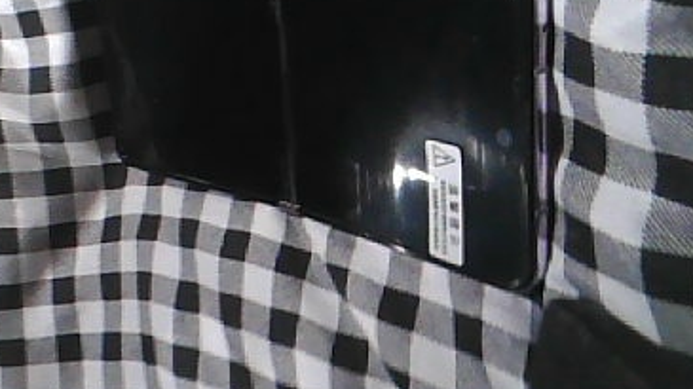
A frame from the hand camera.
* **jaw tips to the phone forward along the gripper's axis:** 14.0 centimetres
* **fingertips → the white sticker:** 12.1 centimetres
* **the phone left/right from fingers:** Right 3.0 centimetres
